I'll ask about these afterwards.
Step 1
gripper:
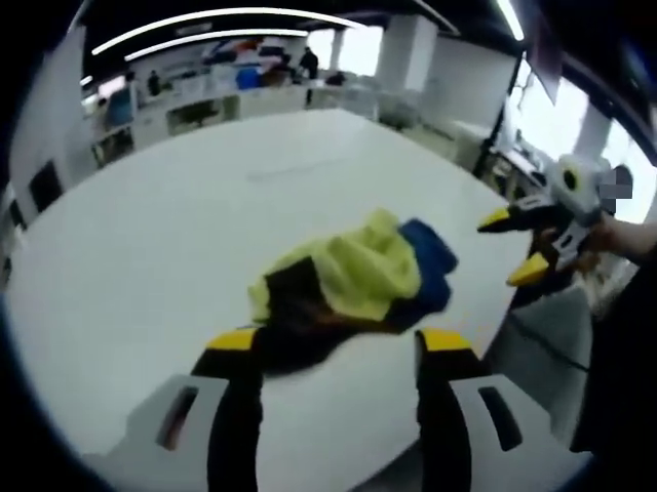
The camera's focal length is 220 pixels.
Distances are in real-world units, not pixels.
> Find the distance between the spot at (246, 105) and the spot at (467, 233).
About 2.318m apart.
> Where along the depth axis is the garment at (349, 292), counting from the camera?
Estimated at 0.280m.
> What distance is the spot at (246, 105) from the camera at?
Depth: 1.820m.
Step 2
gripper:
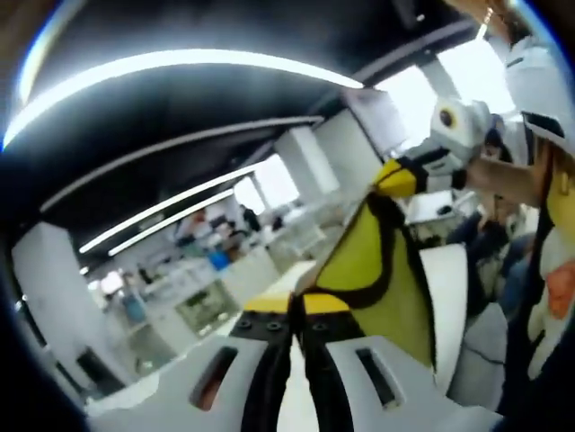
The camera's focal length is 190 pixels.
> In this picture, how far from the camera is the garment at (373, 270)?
That's 0.160m.
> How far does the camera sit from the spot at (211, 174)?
Its depth is about 4.723m.
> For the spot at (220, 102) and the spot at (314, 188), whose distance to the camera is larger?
The spot at (314, 188) is the farther one.
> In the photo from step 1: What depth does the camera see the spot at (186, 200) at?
Its depth is about 0.403m.
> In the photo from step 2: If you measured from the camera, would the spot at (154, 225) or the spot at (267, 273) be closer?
The closer one is the spot at (267, 273).
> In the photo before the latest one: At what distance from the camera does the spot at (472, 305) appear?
Roughly 0.309m.
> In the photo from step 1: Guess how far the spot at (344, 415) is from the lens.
Estimated at 0.187m.
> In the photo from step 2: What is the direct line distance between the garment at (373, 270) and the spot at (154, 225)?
I'd say 6.941m.
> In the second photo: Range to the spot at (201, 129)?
The spot at (201, 129) sits about 2.522m away.
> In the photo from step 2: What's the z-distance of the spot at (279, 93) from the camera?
Its depth is about 3.045m.
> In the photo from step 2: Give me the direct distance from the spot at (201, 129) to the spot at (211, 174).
About 2.354m apart.
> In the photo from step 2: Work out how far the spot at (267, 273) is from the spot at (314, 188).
It comes to 2.709m.
